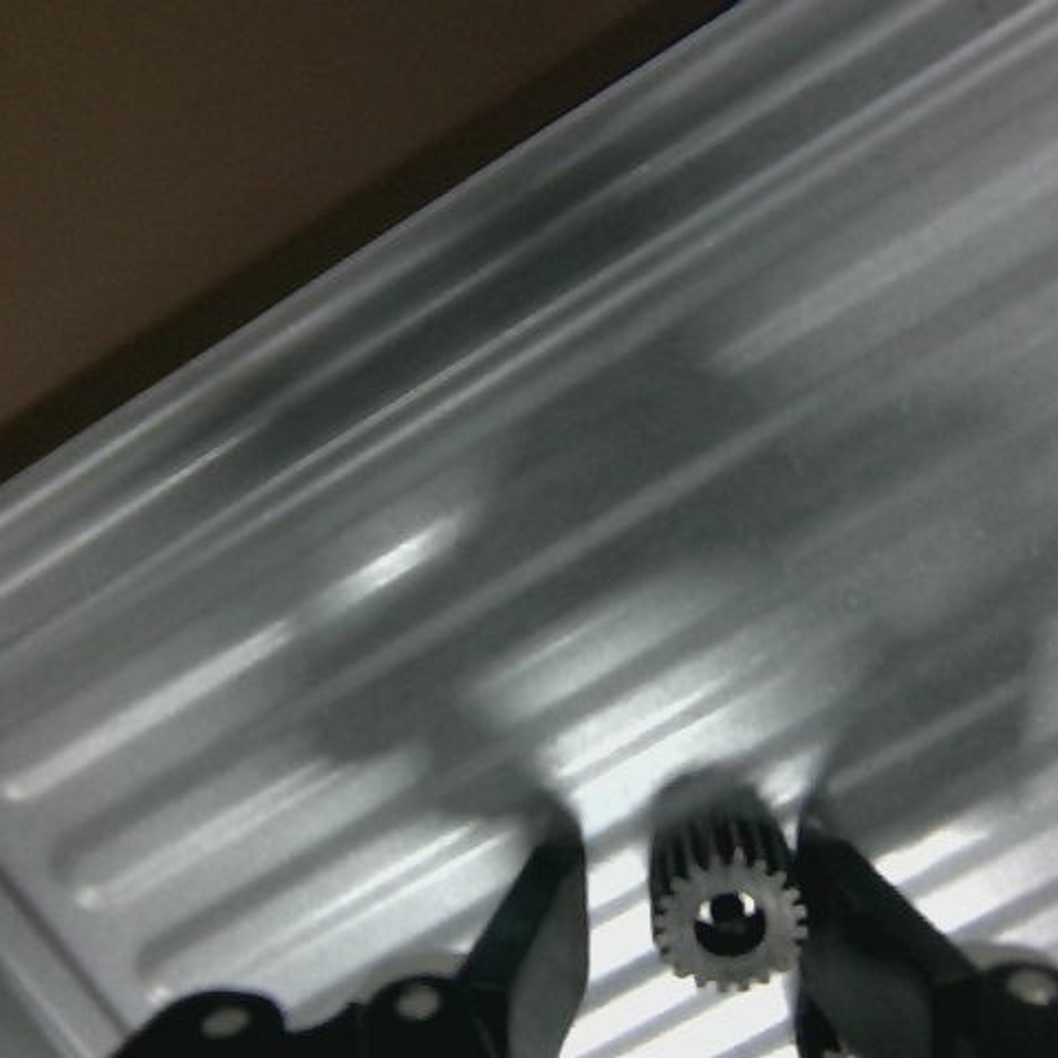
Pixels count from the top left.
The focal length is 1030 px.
<question>Camera-to-small black toothed gear range? (in centimeters) No need to be exact.</question>
<answer>~15 centimetres</answer>
<question>Figure out the length of the small black toothed gear. (in centimeters) No need to be exact.</question>
<answer>~3 centimetres</answer>
<question>How wide do my fingers need to spread to hold the small black toothed gear? (in centimeters) No need to be exact.</question>
<answer>~2 centimetres</answer>
